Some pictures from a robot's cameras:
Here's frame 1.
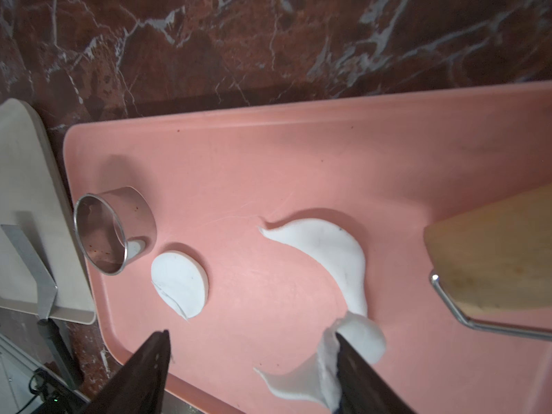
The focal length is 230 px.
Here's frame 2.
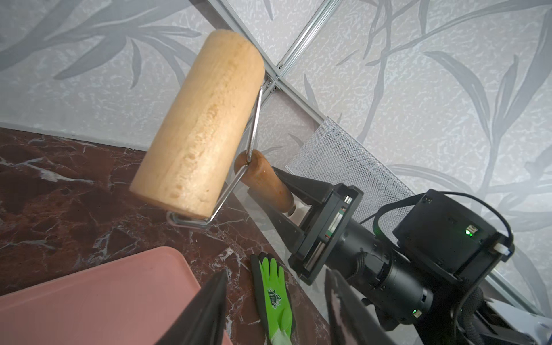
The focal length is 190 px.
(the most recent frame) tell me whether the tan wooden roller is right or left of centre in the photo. left
